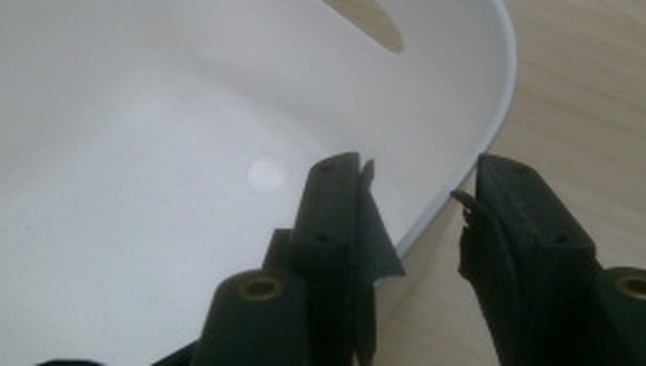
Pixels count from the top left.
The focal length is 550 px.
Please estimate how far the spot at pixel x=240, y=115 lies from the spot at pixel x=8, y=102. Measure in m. approx 0.100 metres
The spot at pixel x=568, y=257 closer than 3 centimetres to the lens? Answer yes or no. no
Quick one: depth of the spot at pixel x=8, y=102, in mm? It's about 252 millimetres away.
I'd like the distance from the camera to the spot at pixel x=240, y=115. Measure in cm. It's roughly 26.5 centimetres from the lens.
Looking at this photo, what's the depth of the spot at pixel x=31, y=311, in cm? 24.6 centimetres from the camera.
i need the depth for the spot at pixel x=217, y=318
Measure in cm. The spot at pixel x=217, y=318 sits about 6.4 centimetres away.
